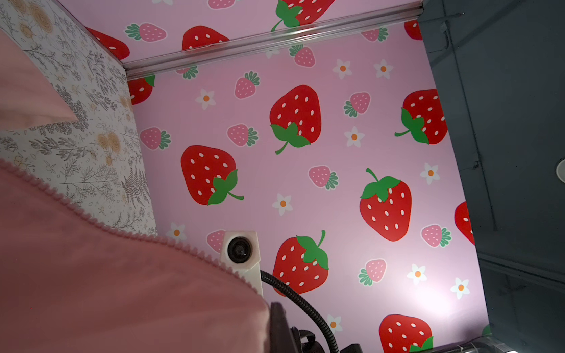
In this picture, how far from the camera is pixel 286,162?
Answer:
28.2 inches
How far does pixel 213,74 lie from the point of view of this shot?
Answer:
28.2 inches
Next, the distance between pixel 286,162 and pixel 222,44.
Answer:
15.4 inches
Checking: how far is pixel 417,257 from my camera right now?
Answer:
28.9 inches
